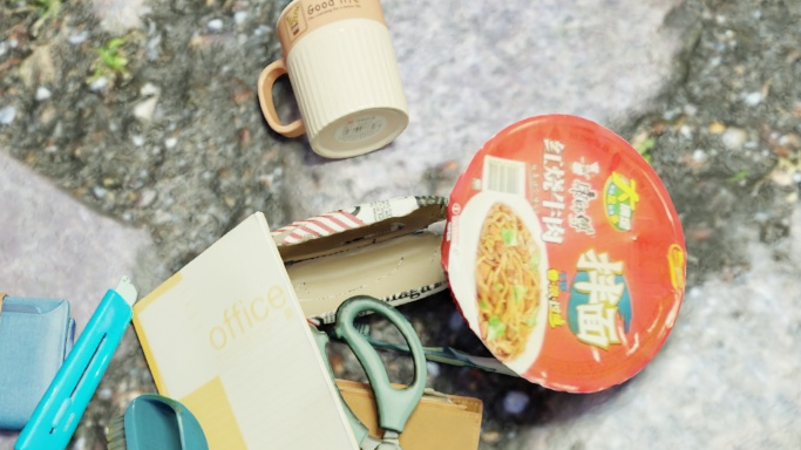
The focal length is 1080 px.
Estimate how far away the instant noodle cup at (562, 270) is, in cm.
75.6
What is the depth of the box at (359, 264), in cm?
79.7
